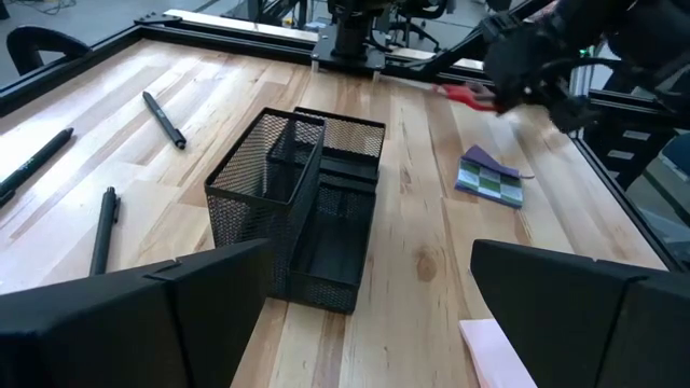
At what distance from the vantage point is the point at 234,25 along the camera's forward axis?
2.192ft

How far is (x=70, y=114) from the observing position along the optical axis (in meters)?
0.40

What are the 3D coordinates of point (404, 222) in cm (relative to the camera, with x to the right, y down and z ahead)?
(5.7, 2.5, 34.4)

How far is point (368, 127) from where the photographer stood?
383 mm

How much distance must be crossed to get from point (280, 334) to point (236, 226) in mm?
85

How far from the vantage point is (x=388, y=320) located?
263mm

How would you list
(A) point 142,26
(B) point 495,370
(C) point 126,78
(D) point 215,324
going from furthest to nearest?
1. (A) point 142,26
2. (C) point 126,78
3. (B) point 495,370
4. (D) point 215,324

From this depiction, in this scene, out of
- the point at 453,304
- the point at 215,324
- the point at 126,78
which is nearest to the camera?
the point at 215,324

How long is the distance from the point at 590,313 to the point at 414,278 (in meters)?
0.23

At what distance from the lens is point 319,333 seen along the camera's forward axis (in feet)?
0.81

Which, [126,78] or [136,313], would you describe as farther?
[126,78]

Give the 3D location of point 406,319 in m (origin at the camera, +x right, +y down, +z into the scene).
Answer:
(0.045, 0.093, 0.265)

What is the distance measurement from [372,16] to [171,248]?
47.2cm

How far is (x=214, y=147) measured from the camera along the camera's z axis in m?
0.39

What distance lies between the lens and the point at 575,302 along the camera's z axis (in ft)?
0.24

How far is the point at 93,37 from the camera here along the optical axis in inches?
99.24

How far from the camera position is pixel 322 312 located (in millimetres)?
261

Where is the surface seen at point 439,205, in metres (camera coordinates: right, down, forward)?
(0.098, 0.009, 0.372)

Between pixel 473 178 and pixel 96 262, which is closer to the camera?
pixel 96 262

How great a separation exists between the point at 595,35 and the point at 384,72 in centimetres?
32.7

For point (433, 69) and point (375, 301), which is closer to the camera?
point (375, 301)

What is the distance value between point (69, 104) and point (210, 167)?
0.22 metres

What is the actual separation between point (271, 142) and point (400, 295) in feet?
0.54
